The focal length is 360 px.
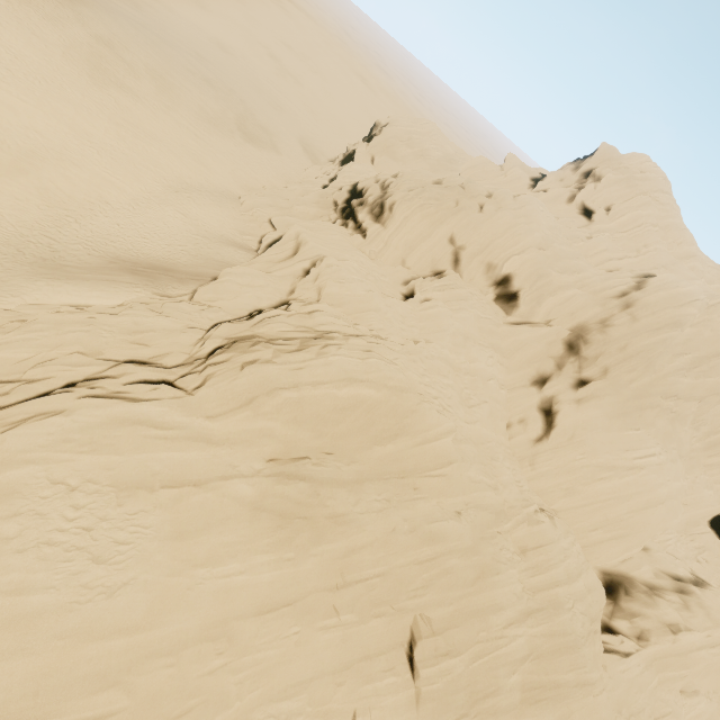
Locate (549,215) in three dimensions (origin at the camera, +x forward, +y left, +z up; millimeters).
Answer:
(27562, -14513, 11068)

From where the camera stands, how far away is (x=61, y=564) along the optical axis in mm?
9531

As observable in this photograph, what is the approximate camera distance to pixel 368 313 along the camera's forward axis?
20.4 metres

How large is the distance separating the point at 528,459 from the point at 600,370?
7549 millimetres

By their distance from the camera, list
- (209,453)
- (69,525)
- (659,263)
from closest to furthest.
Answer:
(69,525) < (209,453) < (659,263)

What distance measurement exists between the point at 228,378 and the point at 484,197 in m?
24.3

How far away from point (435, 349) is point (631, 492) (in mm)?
14192

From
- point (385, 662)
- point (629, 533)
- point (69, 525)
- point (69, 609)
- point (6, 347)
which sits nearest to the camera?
point (69, 609)

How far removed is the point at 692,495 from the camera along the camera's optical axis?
88.1 feet

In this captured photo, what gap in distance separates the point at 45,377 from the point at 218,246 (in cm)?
2216

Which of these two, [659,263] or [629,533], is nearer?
[629,533]

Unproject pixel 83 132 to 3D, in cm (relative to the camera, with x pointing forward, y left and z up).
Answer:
(2916, 2237, 1845)

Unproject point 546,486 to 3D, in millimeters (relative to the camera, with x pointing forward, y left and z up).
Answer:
(21828, -11289, -7674)

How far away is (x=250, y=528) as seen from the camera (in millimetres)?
12734

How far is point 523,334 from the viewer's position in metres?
25.3

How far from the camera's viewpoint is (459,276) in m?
27.5

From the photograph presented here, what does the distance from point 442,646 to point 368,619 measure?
130 inches

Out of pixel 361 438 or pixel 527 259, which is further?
pixel 527 259

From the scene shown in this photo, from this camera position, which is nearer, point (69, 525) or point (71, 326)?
point (69, 525)

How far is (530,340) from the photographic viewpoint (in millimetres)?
25391

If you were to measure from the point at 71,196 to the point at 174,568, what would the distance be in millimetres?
28754

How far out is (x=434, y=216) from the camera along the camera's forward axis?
27.5m

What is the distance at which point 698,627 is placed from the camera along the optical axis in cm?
2086
